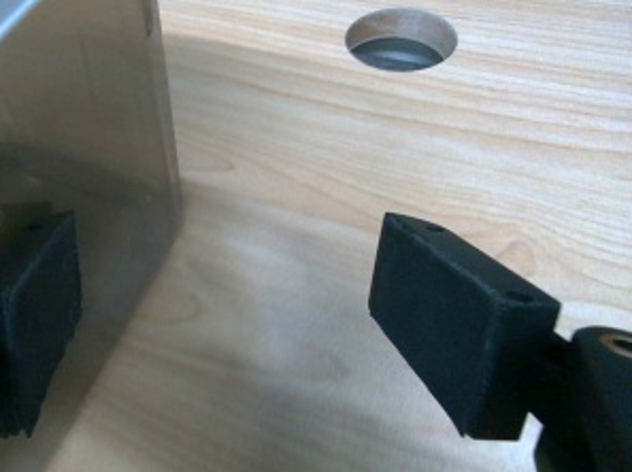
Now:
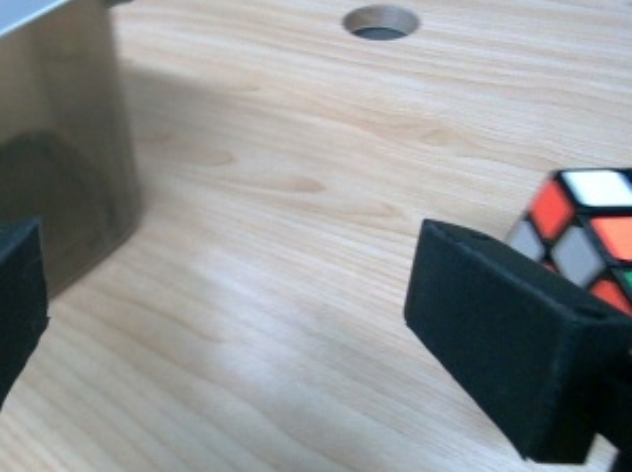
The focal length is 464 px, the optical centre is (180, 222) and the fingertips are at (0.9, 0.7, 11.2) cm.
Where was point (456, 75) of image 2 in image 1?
[527, 134]
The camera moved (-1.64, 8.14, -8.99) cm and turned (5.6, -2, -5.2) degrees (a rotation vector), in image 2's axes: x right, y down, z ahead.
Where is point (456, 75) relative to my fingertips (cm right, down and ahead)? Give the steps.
Same point in image 1: (527, 134)
Lens distortion: small
Corrected for the turn = (527, 134) rotated by (-5.6, 2, 5.2) degrees = (554, 211)
Shift in y = 211 - 75 = 136 px
Pixels from centre = 211 - 222 = -11 px
Depth = (focal length * move down - pixels from centre * move ahead) / shift = (464 * 8.14 - (-11) * (-8.99)) / 136 = (3776.96 - 98.89) / 136 = 3678.07 / 136 = 27.0 cm
Right of the camera: about 16.2 cm
Down from the camera: about -8.7 cm
Offset = (right, down, depth) - fingertips = (16.2, -8.7, 27.0) - (0.9, 0.7, 11.2) = (15.3, -9.4, 15.8) cm
Between the fingers? no
